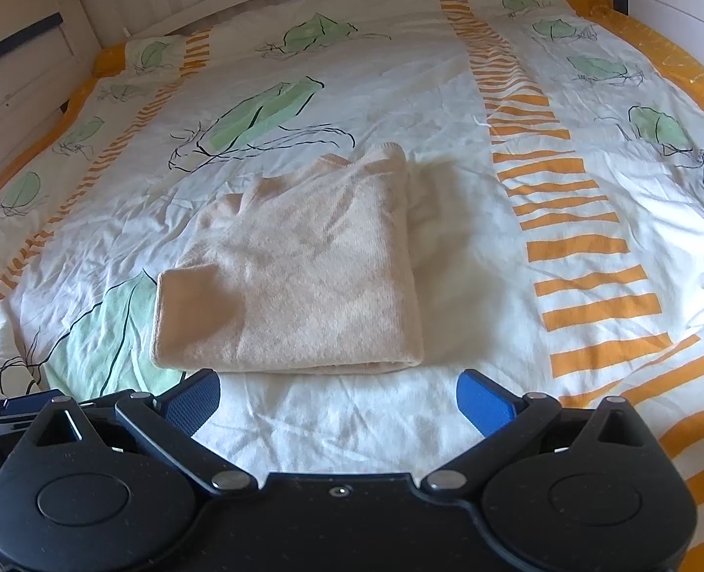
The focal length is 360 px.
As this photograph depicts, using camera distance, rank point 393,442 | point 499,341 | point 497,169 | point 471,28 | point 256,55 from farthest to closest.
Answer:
point 256,55 > point 471,28 > point 497,169 > point 499,341 > point 393,442

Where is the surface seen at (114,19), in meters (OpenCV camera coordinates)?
(-0.943, -1.077, 0.929)

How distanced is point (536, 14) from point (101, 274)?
44.88 inches

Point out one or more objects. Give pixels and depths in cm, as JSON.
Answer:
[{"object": "bedspread", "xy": [459, 241], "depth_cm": 27.9}, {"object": "creased white duvet cover", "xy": [385, 90], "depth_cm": 50.1}]

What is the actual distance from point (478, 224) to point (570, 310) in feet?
0.345

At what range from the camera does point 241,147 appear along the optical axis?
1.635ft

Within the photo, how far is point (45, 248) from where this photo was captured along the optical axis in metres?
0.486

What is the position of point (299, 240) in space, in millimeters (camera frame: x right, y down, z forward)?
(-40, -35, 276)

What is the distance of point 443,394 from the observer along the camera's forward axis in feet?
0.685

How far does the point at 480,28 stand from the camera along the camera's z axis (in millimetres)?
697

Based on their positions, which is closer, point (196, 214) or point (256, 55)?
point (196, 214)

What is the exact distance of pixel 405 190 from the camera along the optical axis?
0.982ft

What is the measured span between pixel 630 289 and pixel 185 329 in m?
0.321

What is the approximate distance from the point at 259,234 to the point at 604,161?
0.350 m

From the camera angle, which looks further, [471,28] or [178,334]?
[471,28]

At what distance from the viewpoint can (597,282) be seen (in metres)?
0.226

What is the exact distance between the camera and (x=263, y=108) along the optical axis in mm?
565

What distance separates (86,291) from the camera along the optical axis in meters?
0.363
